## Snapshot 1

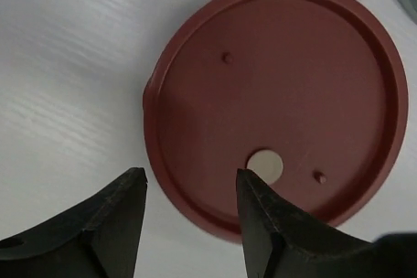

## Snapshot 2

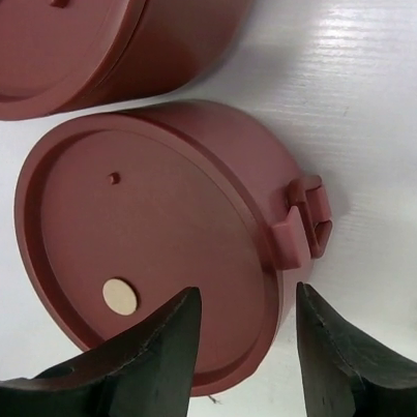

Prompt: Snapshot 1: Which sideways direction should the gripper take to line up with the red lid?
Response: Right.

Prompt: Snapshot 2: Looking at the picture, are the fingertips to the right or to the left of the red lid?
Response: Right.

